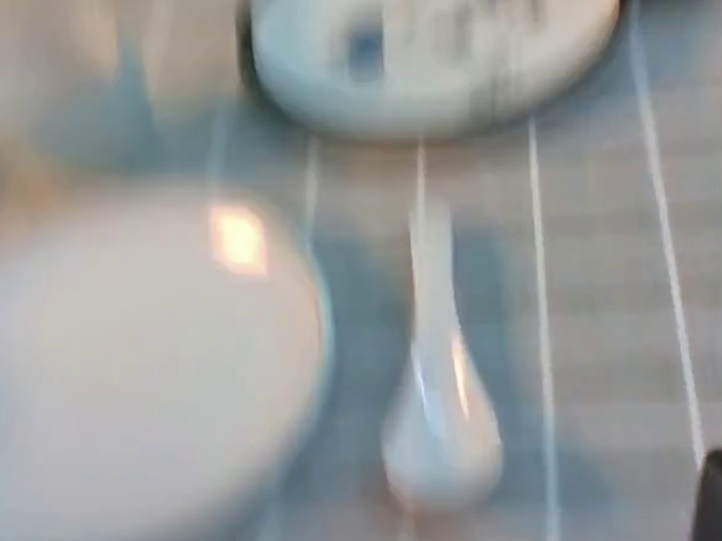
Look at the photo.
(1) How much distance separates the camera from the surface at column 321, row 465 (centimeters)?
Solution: 39.5cm
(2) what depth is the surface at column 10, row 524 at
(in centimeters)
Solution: 39.3cm
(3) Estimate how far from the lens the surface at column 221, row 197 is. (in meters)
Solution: 0.495m
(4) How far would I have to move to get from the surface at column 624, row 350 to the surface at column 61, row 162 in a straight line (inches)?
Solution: 11.4in
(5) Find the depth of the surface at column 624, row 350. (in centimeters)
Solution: 39.6cm
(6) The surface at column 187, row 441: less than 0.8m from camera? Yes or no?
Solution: yes
